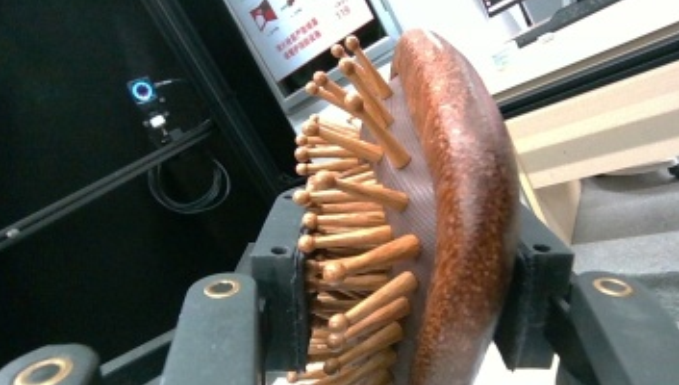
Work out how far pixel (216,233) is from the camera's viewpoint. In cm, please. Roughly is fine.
148 cm.
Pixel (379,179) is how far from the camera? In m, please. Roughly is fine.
0.10 m.
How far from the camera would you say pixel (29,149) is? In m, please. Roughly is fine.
1.13 m.
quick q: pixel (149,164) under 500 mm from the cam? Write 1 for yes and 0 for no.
0
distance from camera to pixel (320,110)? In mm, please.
1578 mm.
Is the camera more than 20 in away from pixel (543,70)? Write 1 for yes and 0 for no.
1
